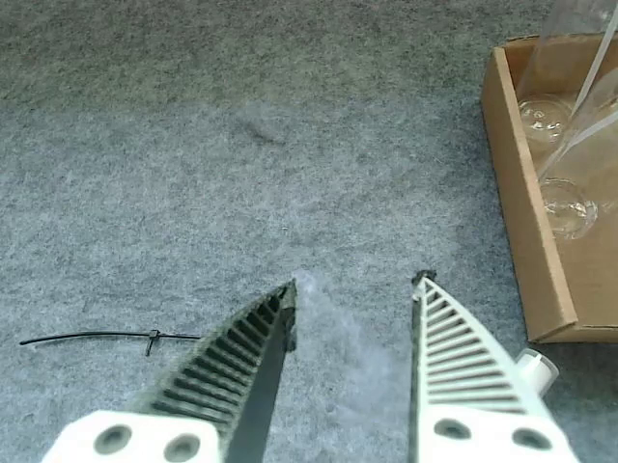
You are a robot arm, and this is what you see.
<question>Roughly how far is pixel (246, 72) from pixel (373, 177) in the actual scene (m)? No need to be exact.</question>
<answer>0.12</answer>
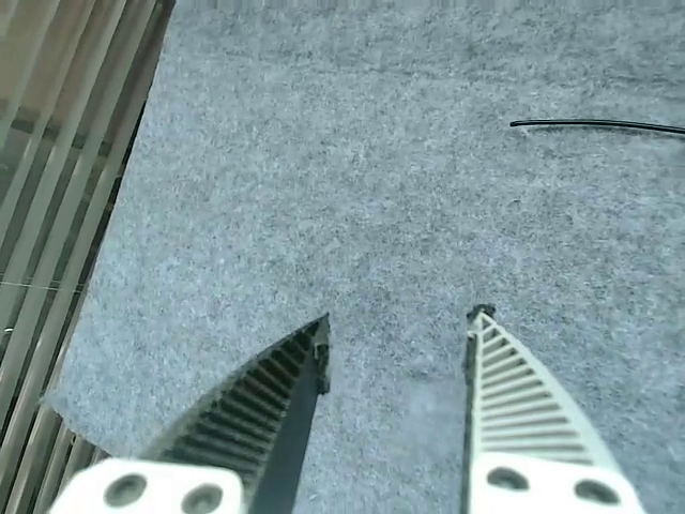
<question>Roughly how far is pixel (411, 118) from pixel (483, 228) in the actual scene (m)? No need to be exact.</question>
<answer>0.08</answer>
